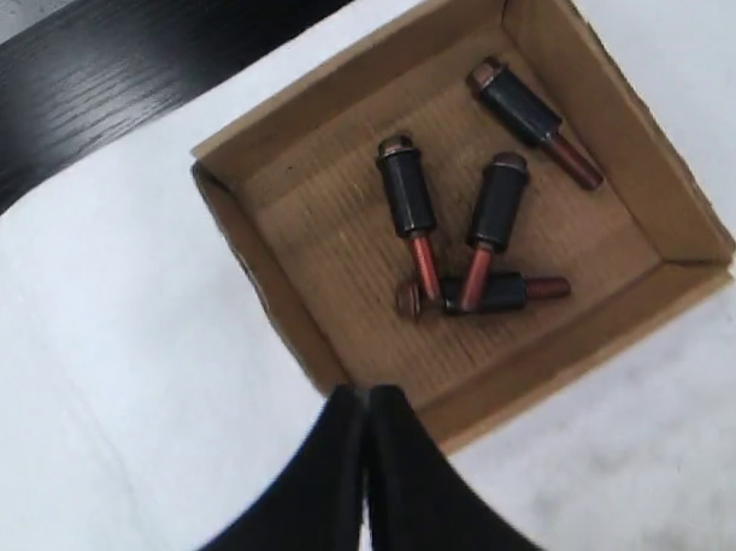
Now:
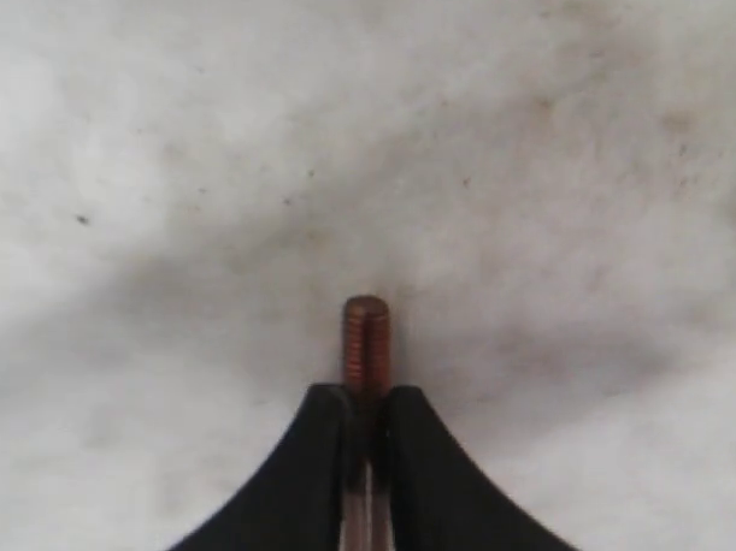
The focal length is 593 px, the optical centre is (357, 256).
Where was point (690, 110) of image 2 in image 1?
out of view
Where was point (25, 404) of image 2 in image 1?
out of view
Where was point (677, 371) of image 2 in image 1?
out of view
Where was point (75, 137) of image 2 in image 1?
out of view
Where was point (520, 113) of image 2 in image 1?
out of view
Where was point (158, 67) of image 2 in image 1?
out of view
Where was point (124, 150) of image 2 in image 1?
out of view
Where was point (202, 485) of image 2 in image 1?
out of view
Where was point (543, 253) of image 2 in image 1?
out of view
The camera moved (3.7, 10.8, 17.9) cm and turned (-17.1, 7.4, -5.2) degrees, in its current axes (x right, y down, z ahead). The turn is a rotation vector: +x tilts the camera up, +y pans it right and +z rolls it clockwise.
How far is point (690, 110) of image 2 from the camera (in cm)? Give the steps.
Match in image 1: out of view, so can't triangulate
Depth: about 12.5 cm
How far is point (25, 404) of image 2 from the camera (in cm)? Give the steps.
Match in image 1: out of view, so can't triangulate
Depth: about 12.7 cm
